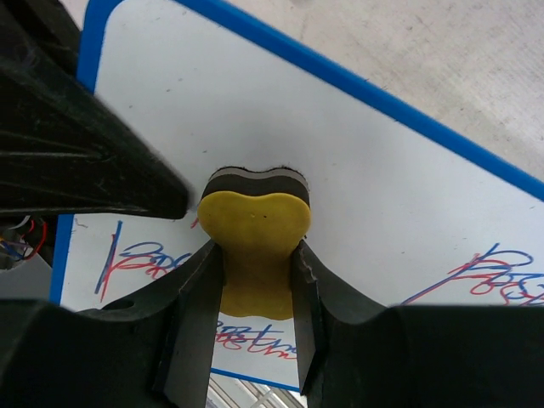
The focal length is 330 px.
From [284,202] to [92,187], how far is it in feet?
0.226

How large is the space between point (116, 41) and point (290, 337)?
174 mm

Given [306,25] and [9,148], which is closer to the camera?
[9,148]

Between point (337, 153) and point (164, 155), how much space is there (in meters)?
0.062

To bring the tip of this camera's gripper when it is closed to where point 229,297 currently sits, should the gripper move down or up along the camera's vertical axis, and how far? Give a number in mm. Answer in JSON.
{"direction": "down", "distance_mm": 22}

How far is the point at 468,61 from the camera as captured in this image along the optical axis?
23.2 cm

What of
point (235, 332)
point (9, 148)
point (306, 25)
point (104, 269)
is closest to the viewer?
point (9, 148)

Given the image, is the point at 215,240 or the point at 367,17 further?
the point at 367,17

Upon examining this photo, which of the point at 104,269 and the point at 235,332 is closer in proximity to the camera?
the point at 104,269

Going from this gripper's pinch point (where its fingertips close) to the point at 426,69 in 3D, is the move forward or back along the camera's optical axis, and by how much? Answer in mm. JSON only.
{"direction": "forward", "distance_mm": 89}

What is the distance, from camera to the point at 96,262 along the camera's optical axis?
6.03 inches

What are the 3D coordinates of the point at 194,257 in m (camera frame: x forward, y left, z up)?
(0.117, 0.028, -0.017)

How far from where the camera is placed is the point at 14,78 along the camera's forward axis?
8.8cm

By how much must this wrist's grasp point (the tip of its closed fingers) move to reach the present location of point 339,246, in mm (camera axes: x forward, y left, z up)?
(1, -37, 0)

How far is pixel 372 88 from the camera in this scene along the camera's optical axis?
0.105m

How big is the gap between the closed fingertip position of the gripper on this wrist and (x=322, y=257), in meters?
0.031

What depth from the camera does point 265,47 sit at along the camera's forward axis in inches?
3.79

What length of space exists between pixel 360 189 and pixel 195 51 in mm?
76

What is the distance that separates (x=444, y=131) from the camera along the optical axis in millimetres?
114

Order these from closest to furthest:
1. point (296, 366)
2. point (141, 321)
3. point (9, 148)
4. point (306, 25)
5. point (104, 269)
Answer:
point (141, 321) → point (9, 148) → point (104, 269) → point (296, 366) → point (306, 25)

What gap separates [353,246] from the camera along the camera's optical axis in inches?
5.93

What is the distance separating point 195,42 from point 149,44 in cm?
1.3

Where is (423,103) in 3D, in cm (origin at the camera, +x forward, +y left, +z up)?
(24.3, -11.1, 7.8)

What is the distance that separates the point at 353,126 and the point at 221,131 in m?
0.045

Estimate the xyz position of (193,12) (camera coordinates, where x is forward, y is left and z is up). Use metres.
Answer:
(0.090, 0.022, 0.054)

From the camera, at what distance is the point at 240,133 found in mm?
115

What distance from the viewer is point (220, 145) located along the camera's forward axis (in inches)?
4.64
